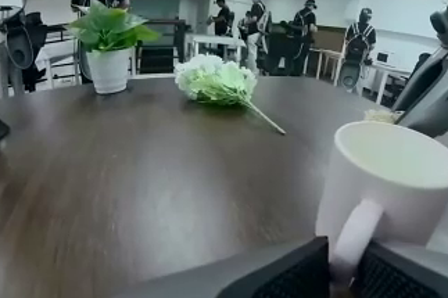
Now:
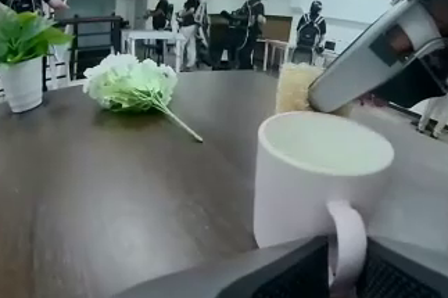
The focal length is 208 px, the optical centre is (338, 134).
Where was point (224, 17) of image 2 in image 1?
[282, 26]
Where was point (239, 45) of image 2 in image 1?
[295, 53]
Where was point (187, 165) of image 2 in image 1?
[275, 150]
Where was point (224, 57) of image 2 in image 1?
[281, 64]
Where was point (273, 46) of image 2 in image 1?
[327, 56]
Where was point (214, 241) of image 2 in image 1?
[305, 207]
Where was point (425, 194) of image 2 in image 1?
out of view
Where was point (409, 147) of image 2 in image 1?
out of view
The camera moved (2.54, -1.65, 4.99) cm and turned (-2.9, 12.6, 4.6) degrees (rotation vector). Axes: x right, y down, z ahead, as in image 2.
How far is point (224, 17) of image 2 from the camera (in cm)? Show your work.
Match in image 1: (282, 26)
Lens distortion: too large to triangulate
Depth by eye ≈ 242.9 cm
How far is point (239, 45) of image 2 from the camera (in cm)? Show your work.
Match in image 1: (295, 53)
Lens distortion: too large to triangulate
Depth by eye ≈ 273.6 cm
